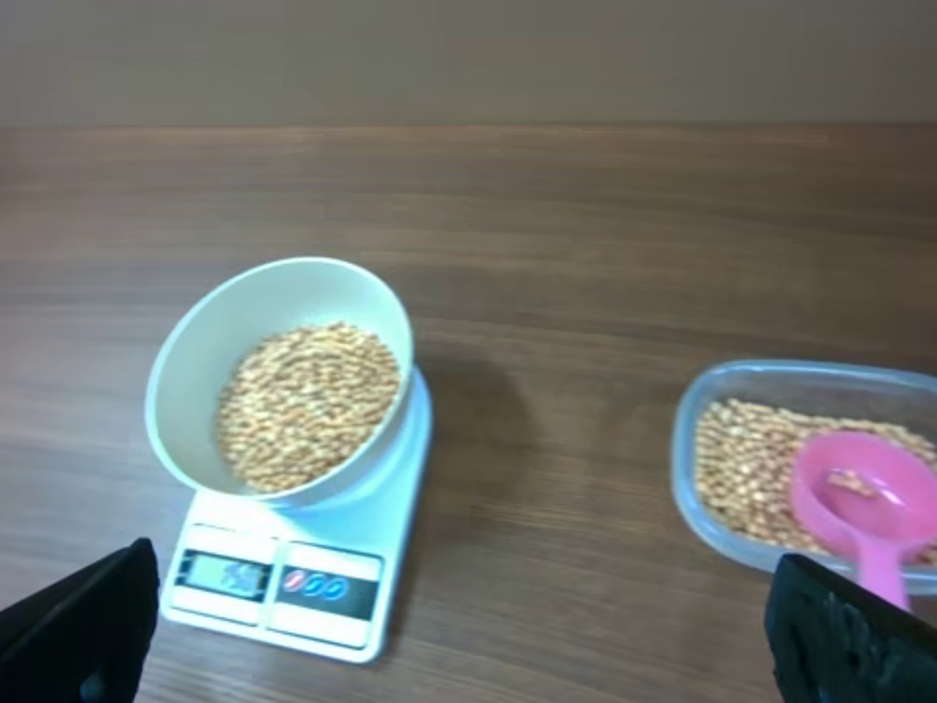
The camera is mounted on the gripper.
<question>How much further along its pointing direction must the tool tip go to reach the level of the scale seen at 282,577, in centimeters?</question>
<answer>23.4 centimeters forward.</answer>
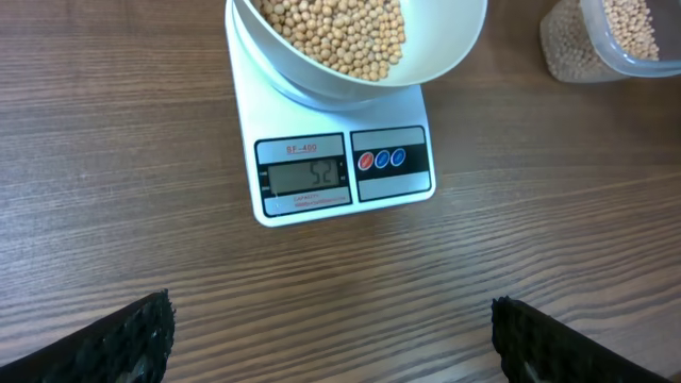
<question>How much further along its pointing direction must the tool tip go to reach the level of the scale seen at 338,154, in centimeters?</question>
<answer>17.7 centimeters forward.</answer>
